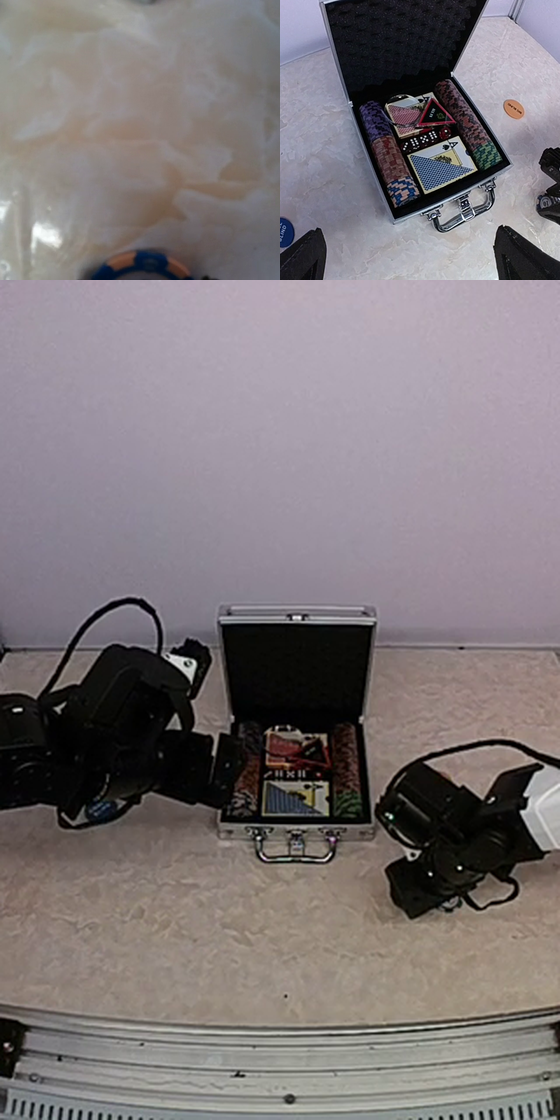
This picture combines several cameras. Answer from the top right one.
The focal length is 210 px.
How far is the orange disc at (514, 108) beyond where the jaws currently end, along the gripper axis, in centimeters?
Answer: 31.4 cm forward.
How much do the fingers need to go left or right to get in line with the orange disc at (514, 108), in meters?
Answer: 0.224 m to the right, approximately.
